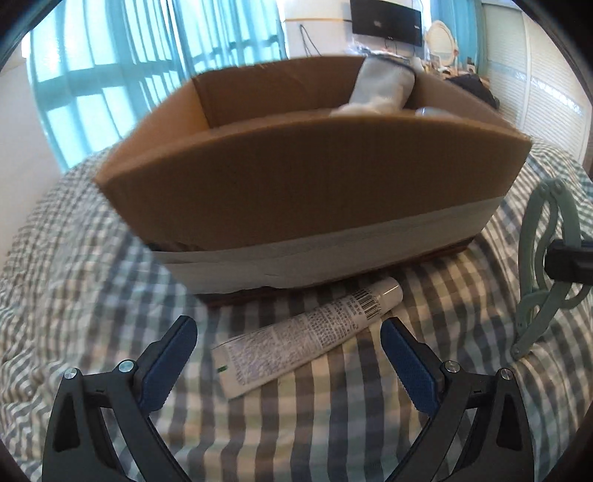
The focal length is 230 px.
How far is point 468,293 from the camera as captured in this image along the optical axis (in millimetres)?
124

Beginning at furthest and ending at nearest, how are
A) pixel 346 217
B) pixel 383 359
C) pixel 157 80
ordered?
1. pixel 157 80
2. pixel 383 359
3. pixel 346 217

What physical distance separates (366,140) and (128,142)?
9.8 cm

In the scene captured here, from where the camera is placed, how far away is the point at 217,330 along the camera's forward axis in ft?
0.44

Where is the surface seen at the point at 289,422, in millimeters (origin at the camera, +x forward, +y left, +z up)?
(95, -1, -88)

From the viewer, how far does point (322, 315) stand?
0.406ft

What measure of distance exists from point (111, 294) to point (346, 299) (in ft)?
0.55

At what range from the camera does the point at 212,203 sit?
0.226ft

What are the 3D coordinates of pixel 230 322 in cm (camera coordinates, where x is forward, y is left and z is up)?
(13.7, 3.6, -4.4)

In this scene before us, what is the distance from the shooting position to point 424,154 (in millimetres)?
64

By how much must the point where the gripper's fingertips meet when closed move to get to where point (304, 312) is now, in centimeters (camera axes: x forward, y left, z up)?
(0.3, -1.0, 0.0)

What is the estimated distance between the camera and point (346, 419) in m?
0.09

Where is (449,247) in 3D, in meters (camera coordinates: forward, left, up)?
(0.130, -0.111, 0.004)

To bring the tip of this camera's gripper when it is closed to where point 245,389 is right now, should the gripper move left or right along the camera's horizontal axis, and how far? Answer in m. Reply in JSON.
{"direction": "left", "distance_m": 0.022}

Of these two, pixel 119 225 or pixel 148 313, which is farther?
pixel 119 225

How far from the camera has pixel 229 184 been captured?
6.5 centimetres

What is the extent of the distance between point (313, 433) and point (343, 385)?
31 millimetres

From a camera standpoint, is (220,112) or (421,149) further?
(220,112)

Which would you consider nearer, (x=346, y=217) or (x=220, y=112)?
(x=346, y=217)

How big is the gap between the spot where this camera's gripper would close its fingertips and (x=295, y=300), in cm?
1.1

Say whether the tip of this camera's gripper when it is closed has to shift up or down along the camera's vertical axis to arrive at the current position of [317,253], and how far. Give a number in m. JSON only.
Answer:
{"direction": "up", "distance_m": 0.035}

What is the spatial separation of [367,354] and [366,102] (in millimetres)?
192

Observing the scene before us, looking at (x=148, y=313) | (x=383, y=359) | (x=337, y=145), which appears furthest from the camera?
(x=148, y=313)

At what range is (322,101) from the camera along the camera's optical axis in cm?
20.2

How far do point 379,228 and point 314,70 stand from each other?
19.1 centimetres

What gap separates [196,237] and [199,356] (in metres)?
0.09

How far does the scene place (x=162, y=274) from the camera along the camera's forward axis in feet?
0.54
